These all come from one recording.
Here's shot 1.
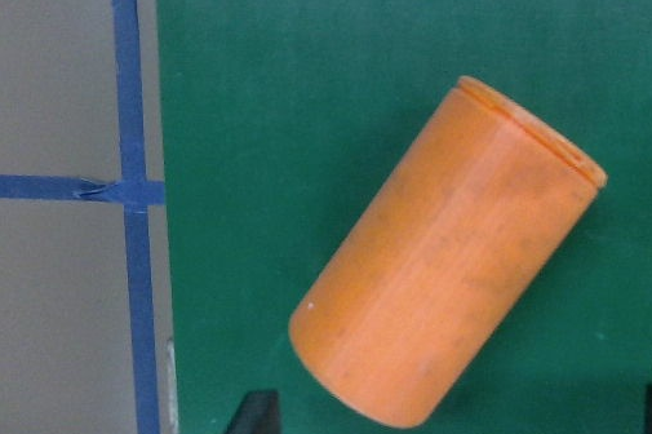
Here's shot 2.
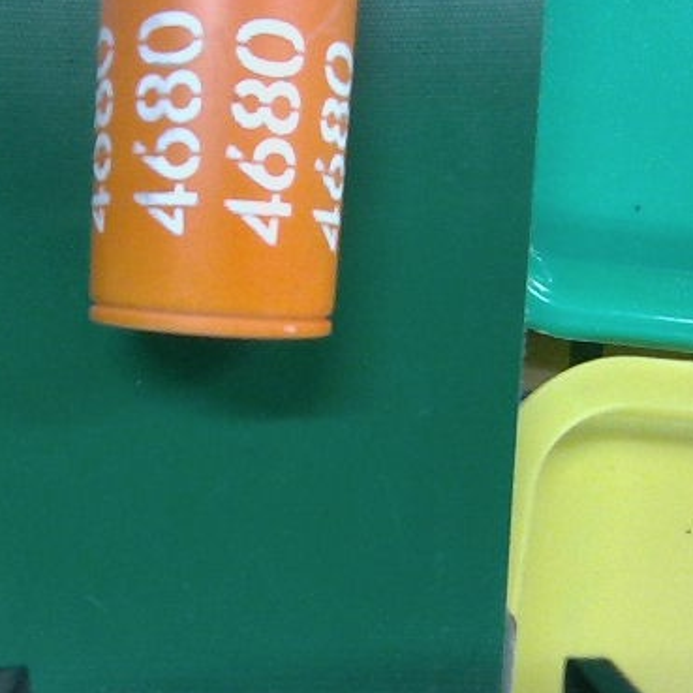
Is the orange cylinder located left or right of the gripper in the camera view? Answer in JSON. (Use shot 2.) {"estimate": "left"}
